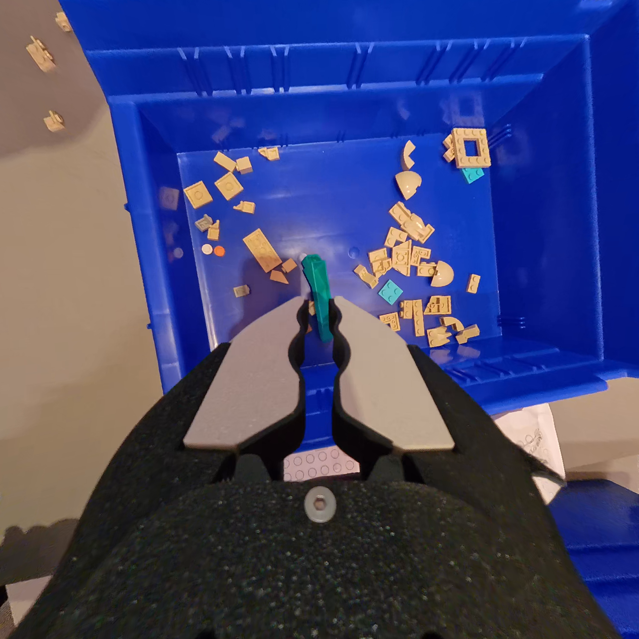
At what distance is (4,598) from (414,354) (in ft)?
2.768

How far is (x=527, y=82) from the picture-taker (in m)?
0.184

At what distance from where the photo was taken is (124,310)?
213 mm

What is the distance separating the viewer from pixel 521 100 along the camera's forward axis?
7.89 inches

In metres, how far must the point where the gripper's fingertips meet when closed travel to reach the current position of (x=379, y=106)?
0.155

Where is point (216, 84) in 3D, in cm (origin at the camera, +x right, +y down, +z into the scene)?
(-6.1, -13.9, 15.9)

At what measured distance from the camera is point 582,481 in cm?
34.1

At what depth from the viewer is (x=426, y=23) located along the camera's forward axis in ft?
0.463

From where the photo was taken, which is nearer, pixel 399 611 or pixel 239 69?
pixel 399 611

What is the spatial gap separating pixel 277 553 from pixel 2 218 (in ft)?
0.982

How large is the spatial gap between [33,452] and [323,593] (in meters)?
0.292

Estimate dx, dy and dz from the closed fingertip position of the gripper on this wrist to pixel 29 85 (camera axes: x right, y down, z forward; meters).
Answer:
(-0.212, -0.161, 0.052)

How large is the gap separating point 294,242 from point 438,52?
14.4 centimetres

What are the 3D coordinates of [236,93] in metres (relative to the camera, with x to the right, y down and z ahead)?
(-0.051, -0.139, 0.165)

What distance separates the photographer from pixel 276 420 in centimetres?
6.9

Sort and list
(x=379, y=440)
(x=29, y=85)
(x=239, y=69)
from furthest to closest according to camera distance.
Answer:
(x=29, y=85)
(x=239, y=69)
(x=379, y=440)

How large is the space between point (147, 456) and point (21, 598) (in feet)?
1.390

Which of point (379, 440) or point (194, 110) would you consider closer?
point (379, 440)

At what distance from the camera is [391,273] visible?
0.233 m

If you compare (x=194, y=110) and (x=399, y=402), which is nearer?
(x=399, y=402)

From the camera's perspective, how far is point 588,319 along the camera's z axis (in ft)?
0.590

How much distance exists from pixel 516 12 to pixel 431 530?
0.773 feet

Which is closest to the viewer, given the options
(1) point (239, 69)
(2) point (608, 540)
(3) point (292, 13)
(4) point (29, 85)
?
(3) point (292, 13)

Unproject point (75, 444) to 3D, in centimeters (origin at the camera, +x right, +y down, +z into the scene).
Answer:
(-19.6, 10.1, 21.6)

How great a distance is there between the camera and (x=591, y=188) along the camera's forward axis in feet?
0.550

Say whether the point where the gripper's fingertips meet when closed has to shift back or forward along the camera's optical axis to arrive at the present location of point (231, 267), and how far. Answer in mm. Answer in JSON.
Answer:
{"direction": "forward", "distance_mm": 74}

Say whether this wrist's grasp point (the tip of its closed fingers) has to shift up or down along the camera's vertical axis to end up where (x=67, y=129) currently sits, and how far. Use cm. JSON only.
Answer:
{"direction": "up", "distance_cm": 13.2}
